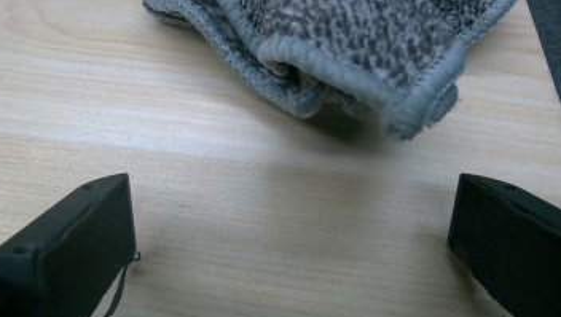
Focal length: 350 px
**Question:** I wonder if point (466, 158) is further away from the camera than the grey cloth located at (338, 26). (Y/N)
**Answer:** Y.

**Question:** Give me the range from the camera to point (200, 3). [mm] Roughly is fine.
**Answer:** 115

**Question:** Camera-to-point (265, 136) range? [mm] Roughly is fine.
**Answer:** 121

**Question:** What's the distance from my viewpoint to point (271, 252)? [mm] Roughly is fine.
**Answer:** 101

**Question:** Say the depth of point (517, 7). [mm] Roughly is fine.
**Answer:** 157

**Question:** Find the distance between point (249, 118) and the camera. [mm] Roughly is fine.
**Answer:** 124

